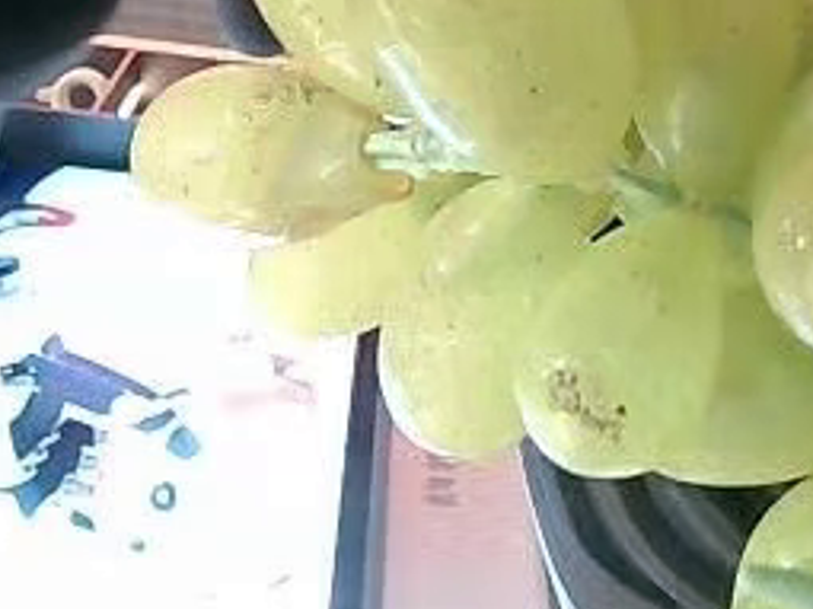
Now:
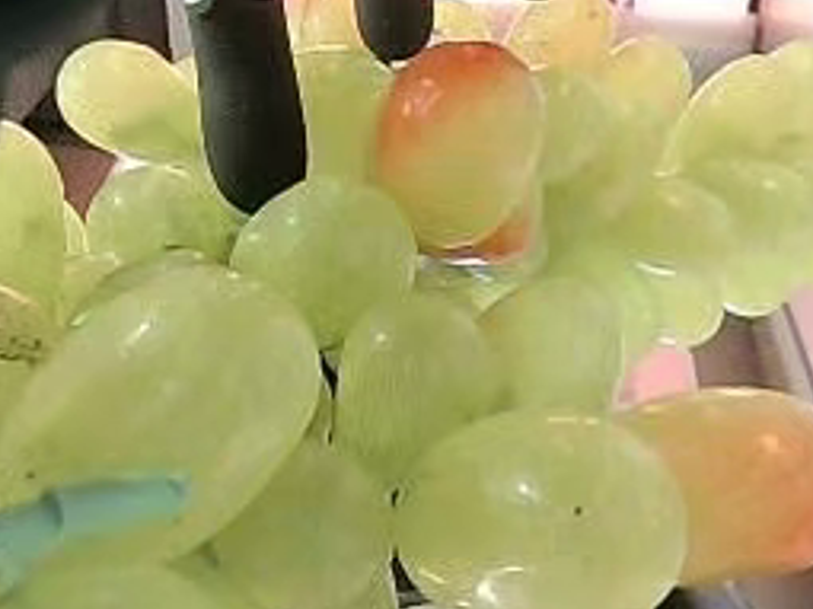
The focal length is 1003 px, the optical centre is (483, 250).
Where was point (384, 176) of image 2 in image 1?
hidden
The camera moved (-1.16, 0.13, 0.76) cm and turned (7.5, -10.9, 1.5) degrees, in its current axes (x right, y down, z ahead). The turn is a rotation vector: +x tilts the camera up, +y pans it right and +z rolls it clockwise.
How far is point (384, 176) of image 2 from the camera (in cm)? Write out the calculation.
In image 1: hidden, so can't triangulate
Depth: about 10.9 cm
